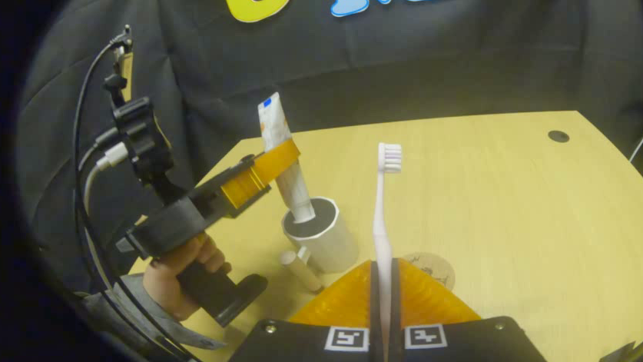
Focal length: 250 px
- Which is nearer to the camera, would you say: pixel (x=270, y=302) or pixel (x=320, y=54)?
= pixel (x=270, y=302)
- Can you see whether pixel (x=203, y=49) or pixel (x=441, y=297) is farther from the camera?
= pixel (x=203, y=49)
- How far does pixel (x=371, y=287) lie from the point of view of this shot in centimeters? A rough figure will do.
= 11
- Estimate depth: pixel (x=471, y=213). In centimeters, please. A rough figure will do.
= 29
- Now find how far pixel (x=320, y=54) is from pixel (x=439, y=184). In centimeters, please. A rough figure will do.
= 56
- Looking at this photo, what's the depth of pixel (x=439, y=184) in centimeters? A rough figure will do.
= 36
